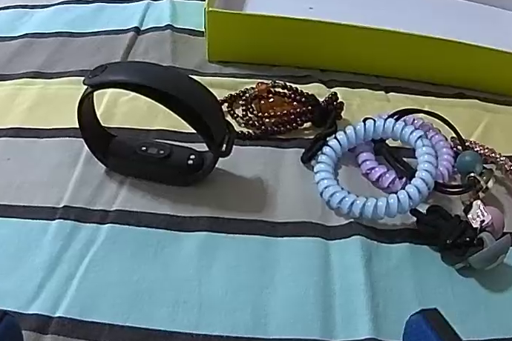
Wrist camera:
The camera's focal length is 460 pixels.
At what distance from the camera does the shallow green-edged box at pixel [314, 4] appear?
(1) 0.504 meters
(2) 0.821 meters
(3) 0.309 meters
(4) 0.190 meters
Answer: 3
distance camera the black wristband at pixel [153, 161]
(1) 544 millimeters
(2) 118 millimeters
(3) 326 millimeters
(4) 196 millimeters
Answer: 4
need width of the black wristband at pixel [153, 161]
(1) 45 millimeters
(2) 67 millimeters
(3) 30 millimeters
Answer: 2
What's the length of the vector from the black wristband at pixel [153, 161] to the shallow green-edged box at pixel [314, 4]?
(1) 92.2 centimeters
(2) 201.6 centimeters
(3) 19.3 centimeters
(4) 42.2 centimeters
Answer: 3
